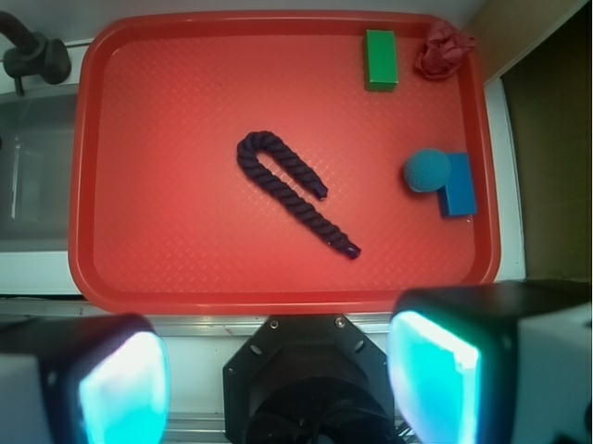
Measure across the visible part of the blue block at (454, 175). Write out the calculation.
Physical size: about 6.2 cm
Edge pixels: (451, 152), (460, 215)
Size in pixels = sqrt((460 - 451)^2 + (215 - 152)^2) = 64 px
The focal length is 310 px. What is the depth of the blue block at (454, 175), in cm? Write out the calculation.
Depth = focal length * physical size / size in pixels = 310 * 6.2 / 64 = 30.0 cm
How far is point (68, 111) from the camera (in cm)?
30.4
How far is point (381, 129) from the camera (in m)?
0.307
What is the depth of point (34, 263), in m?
0.290
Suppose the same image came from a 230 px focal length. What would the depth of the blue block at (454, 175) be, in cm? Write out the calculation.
Depth = focal length * physical size / size in pixels = 230 * 6.2 / 64 = 22.3 cm
